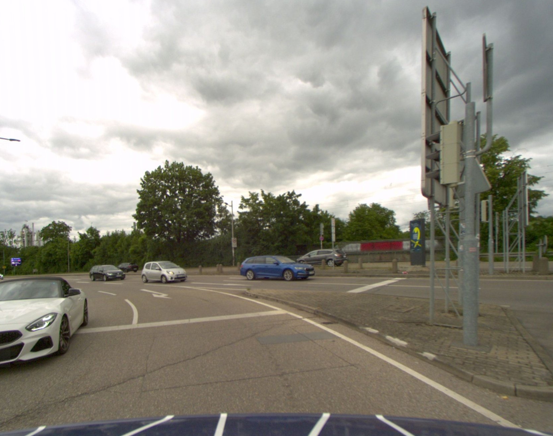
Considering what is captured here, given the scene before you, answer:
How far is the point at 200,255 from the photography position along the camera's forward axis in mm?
42393

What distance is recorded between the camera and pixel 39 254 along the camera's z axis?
63.2 m

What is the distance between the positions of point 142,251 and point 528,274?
4849 cm

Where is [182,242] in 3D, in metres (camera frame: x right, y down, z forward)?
(-14.66, 3.68, 44.67)

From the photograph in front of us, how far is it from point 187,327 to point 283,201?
29.1 meters

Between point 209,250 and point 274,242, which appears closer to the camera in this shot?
point 274,242

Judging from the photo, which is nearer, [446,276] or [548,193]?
[446,276]

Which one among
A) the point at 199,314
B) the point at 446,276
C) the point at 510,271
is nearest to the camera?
the point at 446,276

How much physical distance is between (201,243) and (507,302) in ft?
123

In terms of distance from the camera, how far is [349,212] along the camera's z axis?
176ft

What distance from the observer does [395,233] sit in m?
53.9

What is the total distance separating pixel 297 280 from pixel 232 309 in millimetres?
7954

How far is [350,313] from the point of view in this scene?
7.19 metres

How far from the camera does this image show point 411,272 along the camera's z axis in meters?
16.6

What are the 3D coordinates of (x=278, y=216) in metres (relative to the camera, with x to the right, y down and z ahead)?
(-0.08, -0.12, 36.72)

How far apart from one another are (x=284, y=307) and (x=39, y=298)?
6.17 m

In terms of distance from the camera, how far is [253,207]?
122 feet

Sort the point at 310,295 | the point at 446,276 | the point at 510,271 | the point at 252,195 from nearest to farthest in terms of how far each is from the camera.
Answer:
1. the point at 446,276
2. the point at 310,295
3. the point at 510,271
4. the point at 252,195

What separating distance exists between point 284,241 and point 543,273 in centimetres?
2519

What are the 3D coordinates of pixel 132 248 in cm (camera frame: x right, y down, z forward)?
(-2506, 494, 4877)

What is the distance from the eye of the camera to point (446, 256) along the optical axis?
718 cm

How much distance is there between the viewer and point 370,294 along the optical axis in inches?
429

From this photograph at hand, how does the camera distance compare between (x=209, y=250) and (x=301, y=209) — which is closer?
(x=301, y=209)
